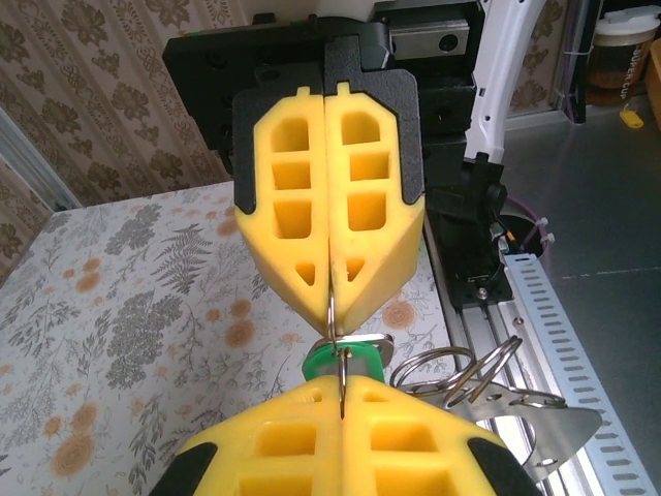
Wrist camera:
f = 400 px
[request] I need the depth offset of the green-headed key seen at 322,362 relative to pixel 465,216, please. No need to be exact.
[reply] -339 millimeters
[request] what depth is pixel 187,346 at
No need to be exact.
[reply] 517 millimeters
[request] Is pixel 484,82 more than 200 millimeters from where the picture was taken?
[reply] Yes
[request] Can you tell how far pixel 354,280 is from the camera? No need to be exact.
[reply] 99 millimeters
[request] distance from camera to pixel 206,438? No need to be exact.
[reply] 66 millimeters
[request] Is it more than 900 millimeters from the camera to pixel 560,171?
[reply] No
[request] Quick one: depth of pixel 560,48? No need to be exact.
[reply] 658 millimeters
